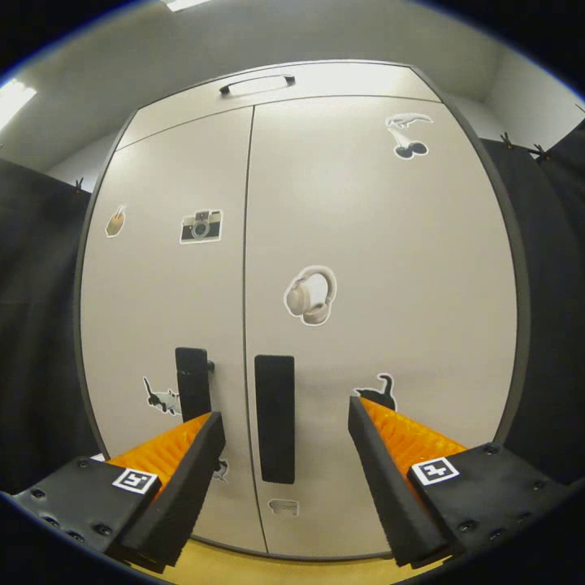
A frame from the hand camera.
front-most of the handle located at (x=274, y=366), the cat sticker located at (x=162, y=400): The handle.
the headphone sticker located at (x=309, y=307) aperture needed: 1.6 inches.
